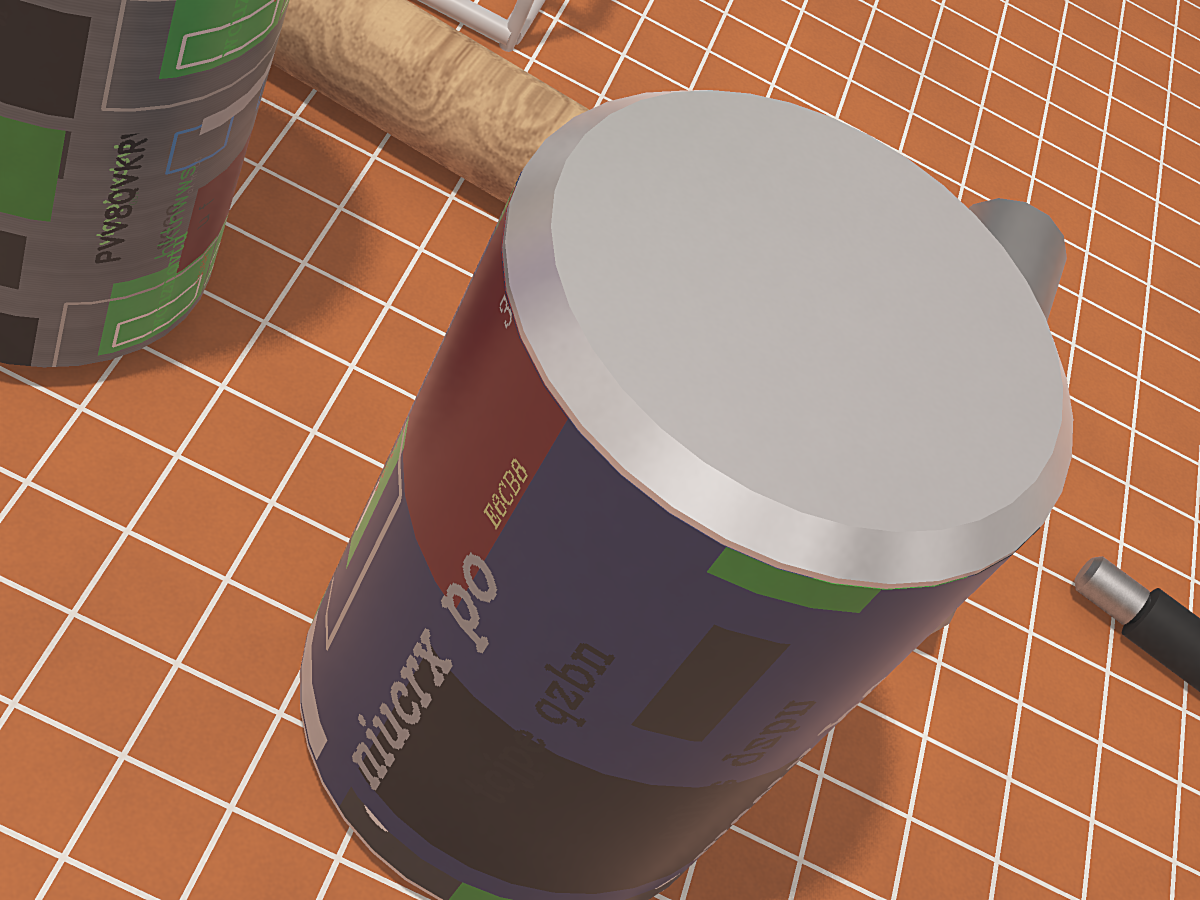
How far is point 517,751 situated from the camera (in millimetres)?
214

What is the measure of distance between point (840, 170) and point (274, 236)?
14.2 cm

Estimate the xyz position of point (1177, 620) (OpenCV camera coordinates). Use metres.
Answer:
(0.115, 0.034, 0.331)

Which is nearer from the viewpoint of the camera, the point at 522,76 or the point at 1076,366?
the point at 522,76

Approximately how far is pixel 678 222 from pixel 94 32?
0.282 ft

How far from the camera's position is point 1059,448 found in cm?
19.6

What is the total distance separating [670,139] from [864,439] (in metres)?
0.045

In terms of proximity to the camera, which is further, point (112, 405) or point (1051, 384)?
point (112, 405)

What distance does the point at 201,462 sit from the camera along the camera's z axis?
0.282m

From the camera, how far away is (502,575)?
7.70 inches

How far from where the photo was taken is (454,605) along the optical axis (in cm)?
20.6

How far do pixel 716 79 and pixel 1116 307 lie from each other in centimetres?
11.2

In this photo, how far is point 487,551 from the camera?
196mm

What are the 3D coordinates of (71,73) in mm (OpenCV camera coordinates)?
(-71, -51, 225)

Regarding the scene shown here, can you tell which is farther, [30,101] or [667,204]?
[30,101]

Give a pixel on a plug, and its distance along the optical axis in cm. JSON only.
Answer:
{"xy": [1145, 617], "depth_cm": 33.1}

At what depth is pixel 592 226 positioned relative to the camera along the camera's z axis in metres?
0.187

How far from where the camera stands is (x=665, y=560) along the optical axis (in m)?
0.178
